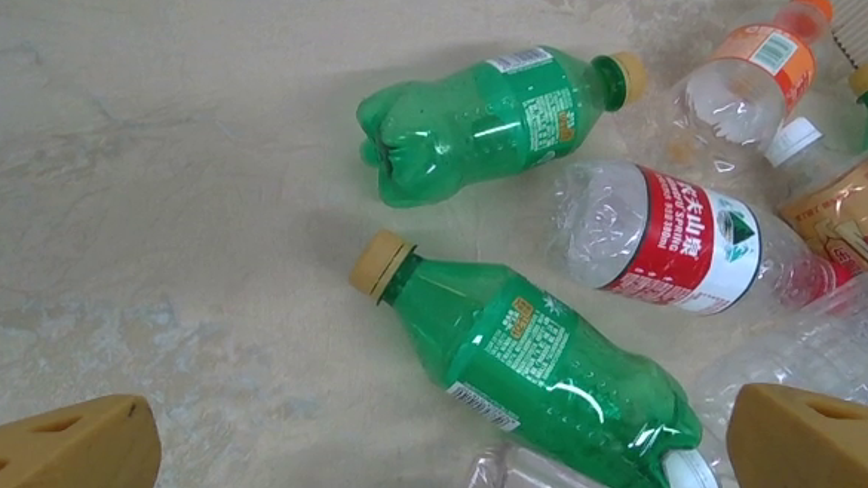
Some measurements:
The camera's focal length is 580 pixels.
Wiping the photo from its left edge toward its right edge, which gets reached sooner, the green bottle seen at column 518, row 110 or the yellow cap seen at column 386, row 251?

the yellow cap

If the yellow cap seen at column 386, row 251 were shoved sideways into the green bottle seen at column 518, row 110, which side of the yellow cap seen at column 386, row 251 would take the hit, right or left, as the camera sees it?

right

